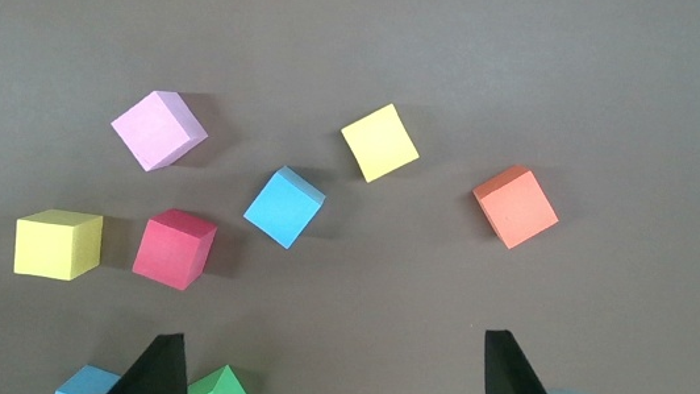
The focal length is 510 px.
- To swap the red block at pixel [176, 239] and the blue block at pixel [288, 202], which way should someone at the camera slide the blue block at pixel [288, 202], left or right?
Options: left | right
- left
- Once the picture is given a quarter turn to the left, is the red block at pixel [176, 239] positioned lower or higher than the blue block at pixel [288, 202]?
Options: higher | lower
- lower
